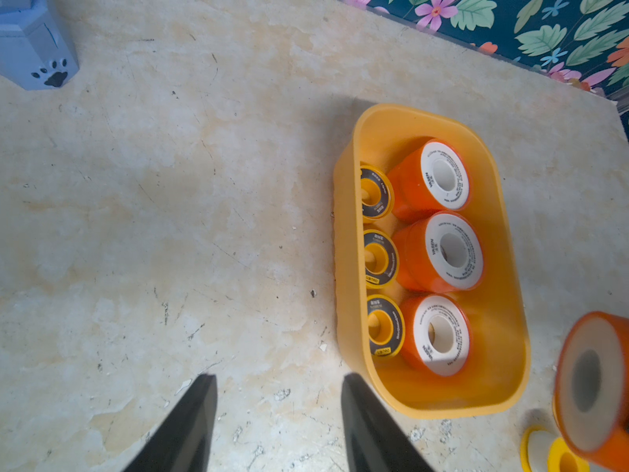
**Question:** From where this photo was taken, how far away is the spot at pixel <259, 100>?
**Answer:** 11.1 in.

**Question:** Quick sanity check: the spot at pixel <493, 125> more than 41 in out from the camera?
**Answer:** No.

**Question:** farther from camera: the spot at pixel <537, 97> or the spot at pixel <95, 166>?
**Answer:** The spot at pixel <537, 97>.

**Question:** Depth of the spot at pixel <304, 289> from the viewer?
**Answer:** 9.9 in.

